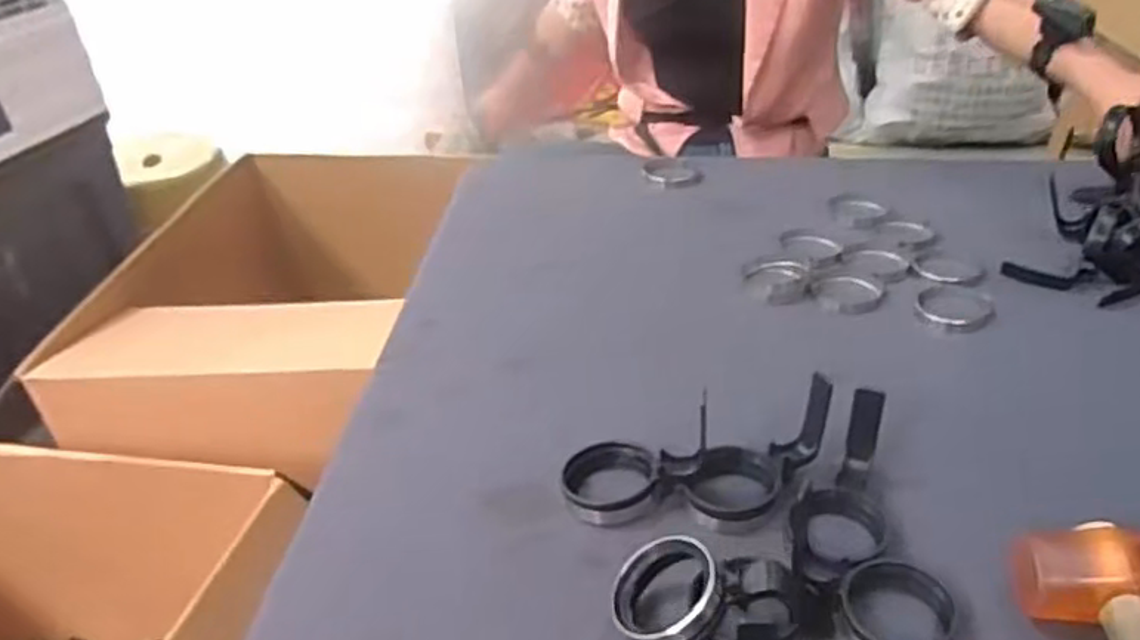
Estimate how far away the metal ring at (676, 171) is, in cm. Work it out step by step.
Edge pixels: (642, 173), (702, 173)
Actual size ≈ 7.5 cm
Size in the image = 702 - 642 = 60 px
Focal length ≈ 890 px
Depth = focal length · actual size / size in the image = 890 · 7.5 / 60 = 111.2 cm
